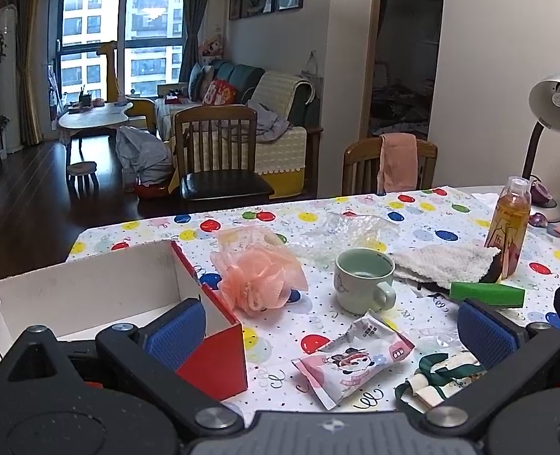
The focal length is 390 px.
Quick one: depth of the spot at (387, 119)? ~375.3 cm
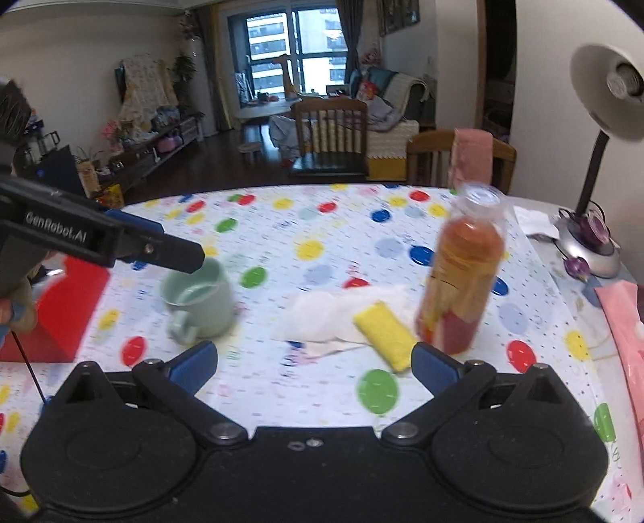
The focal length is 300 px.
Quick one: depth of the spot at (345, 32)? ~343.6 cm
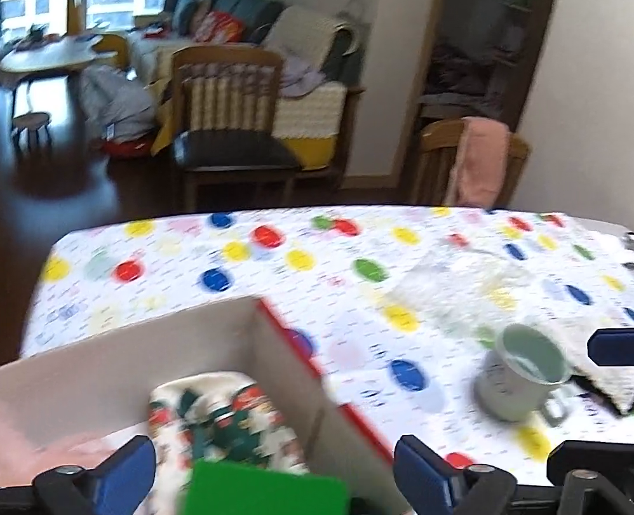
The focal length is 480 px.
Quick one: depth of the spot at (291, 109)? ~200.0 cm
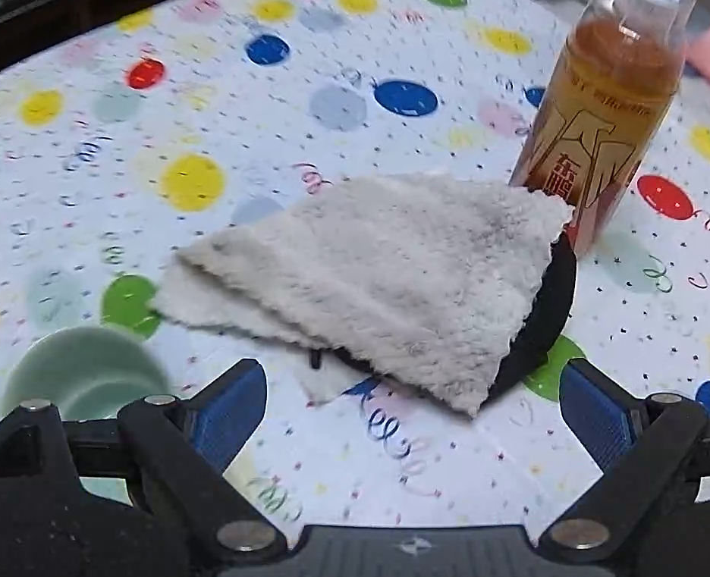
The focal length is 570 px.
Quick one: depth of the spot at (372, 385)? ~30.5 cm
